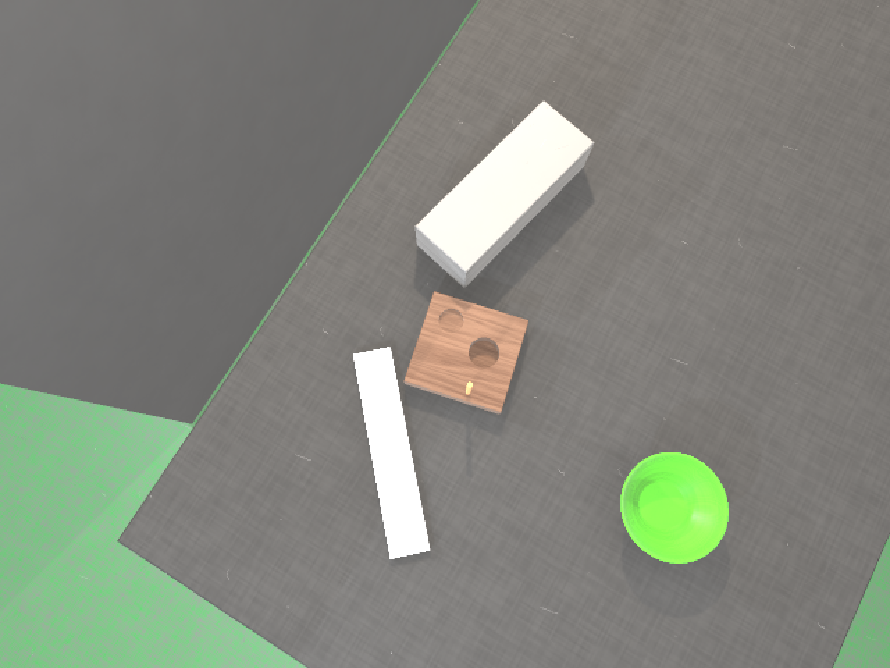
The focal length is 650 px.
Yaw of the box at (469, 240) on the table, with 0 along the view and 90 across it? Approx. 44 degrees
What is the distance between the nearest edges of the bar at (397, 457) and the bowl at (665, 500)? Approx. 15.6 centimetres
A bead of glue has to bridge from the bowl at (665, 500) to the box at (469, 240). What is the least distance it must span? Approx. 20.7 centimetres
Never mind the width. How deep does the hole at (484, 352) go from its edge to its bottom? Approx. 1.3 centimetres
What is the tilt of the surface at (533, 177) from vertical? Approx. 90 degrees
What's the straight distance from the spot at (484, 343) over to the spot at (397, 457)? Approx. 12.4 centimetres
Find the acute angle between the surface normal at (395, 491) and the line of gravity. Approx. 0 degrees
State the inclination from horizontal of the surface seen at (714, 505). Approx. 56 degrees
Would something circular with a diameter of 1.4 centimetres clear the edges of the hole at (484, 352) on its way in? Yes
